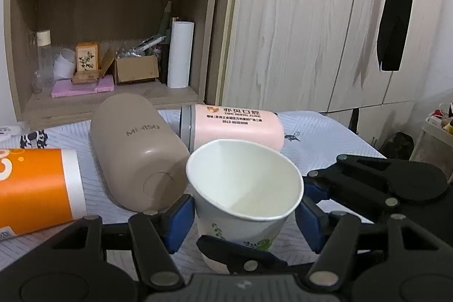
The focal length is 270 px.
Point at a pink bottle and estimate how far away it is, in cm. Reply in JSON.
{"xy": [203, 125], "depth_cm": 27.3}
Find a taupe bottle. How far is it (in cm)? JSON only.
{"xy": [141, 154], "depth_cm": 19.3}
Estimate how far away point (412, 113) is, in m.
1.28
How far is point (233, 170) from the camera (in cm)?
18.4
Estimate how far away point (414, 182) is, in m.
0.14
